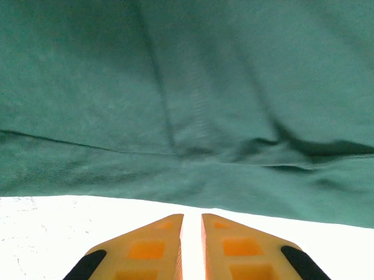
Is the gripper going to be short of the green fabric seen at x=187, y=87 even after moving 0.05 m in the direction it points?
yep
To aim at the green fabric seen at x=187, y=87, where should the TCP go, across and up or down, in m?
Move 0.00 m left and 0.04 m up to align with the green fabric seen at x=187, y=87.
